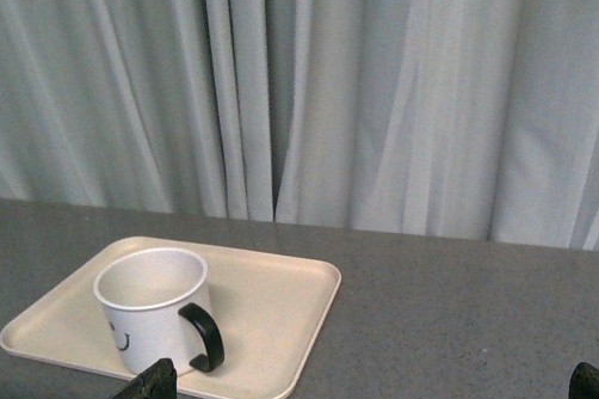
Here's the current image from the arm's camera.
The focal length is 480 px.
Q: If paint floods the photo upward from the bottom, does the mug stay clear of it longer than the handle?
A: Yes
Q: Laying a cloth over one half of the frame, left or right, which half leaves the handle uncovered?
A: Right
